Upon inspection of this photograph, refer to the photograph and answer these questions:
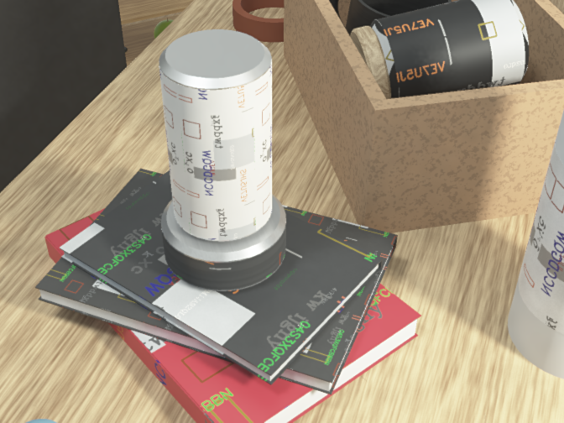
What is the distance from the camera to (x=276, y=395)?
51.2 cm

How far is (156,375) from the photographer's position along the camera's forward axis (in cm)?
54.6

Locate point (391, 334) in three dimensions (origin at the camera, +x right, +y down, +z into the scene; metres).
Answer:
(0.073, 0.082, 0.551)

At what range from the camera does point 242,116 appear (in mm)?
473

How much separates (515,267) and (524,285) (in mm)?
88

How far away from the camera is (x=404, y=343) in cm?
57.1

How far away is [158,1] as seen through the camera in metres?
2.045

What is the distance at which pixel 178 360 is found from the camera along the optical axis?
532 millimetres

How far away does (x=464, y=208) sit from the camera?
2.171 ft

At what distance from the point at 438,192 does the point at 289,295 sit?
0.552 feet

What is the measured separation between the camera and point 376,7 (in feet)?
2.590

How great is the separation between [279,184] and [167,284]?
0.188m

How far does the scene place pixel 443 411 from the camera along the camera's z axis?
1.736 ft

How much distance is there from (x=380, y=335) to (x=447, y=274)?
103 millimetres

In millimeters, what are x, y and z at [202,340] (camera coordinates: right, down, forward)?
(-51, 83, 528)

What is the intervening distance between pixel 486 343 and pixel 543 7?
1.012ft

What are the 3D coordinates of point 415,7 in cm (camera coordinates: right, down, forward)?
(12.8, -19.5, 78.4)
